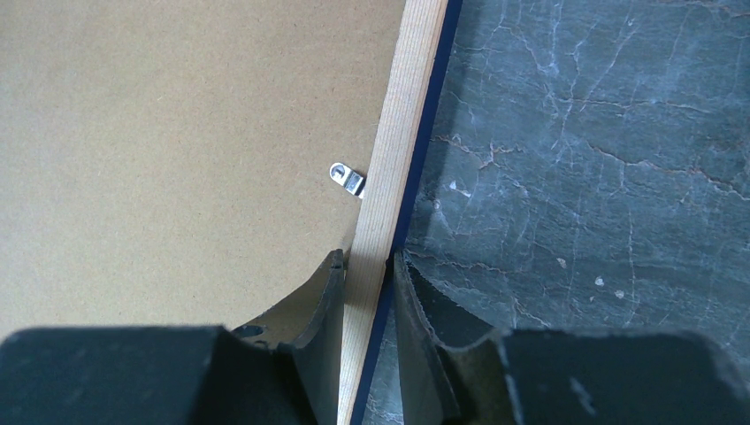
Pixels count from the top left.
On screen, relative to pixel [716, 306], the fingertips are higher.
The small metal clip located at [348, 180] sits 3.2 cm from the gripper's fingertips.
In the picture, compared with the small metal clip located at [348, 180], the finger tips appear lower.
